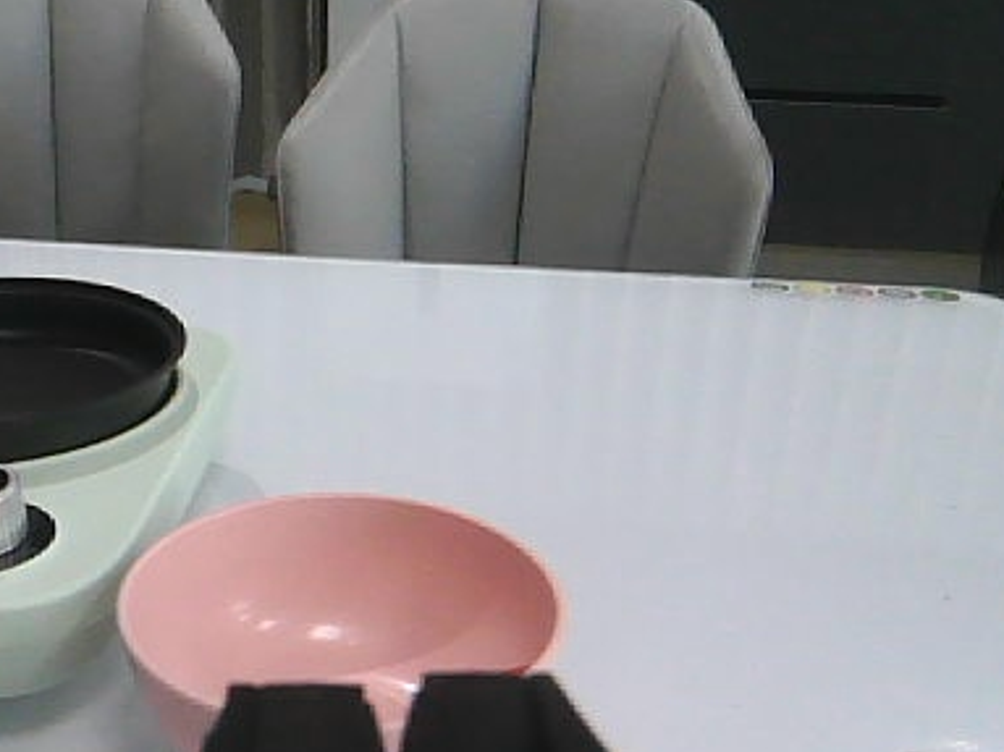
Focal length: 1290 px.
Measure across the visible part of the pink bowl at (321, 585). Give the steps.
True span ≈ 12.8 cm
Edge pixels: (122, 632), (562, 614)
Span in the image = √((562 - 122)² + (632 - 614)²) = 440 px
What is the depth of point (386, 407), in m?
0.671
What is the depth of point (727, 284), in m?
0.885
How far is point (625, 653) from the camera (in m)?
0.471
